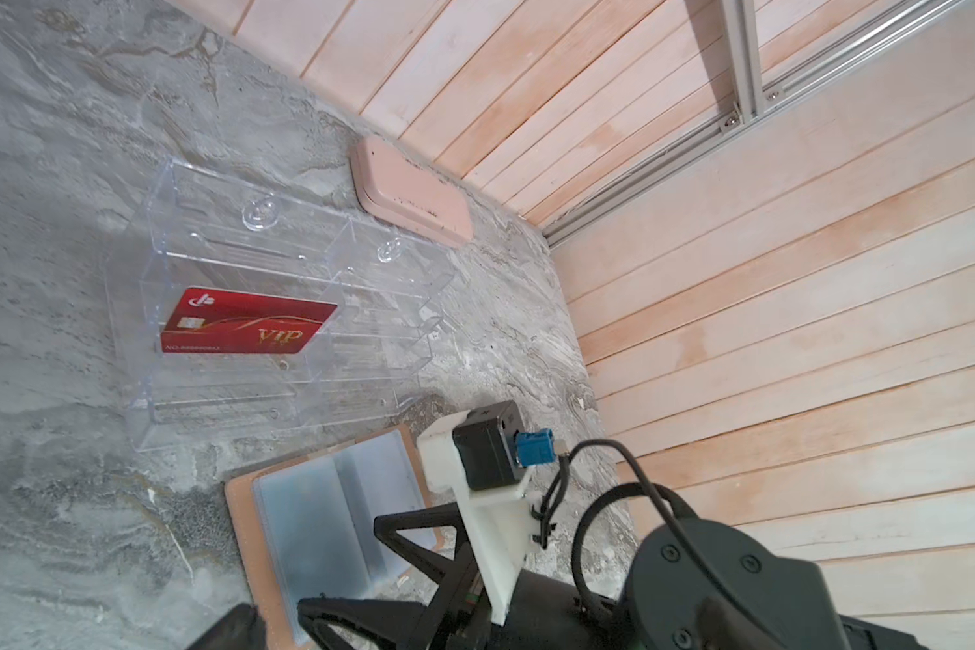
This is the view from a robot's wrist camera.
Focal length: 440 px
Prompt: How far forward along the gripper's pointing direction does the long pink case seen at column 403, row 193 sit relative to the gripper's fingertips? (in inches)
Response: approximately 16.3in

Prompt: Tell me whether the long pink case is left or right of the end effector.
Response: left

Prompt: I need the offset from my fingertips to the red card along my own left/right, up/down and forward/back axes. (in inches)
Response: left: 5.3in / up: 0.2in / forward: 6.2in

